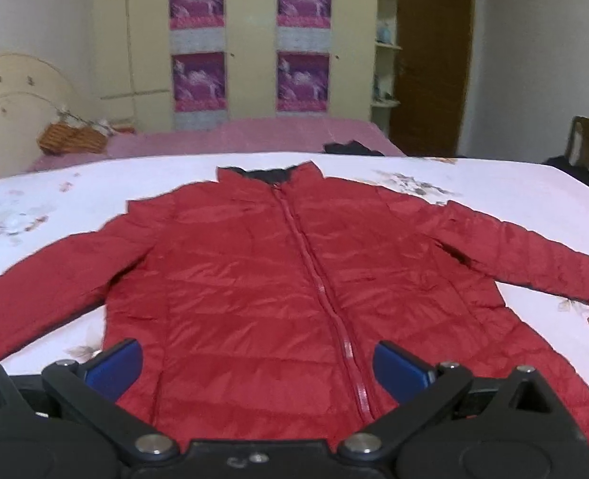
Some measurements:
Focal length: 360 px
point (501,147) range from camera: 2722 mm
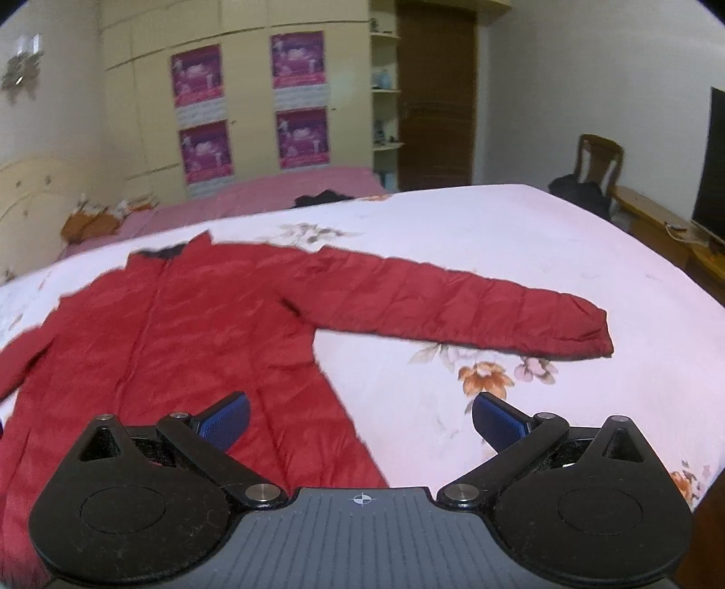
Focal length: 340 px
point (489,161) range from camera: 2983 mm
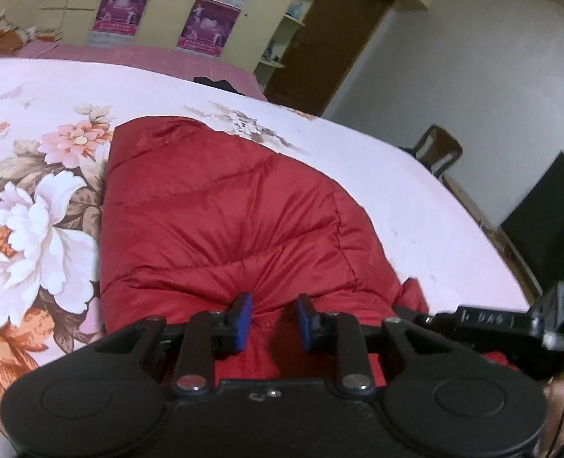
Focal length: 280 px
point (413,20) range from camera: 2085 mm
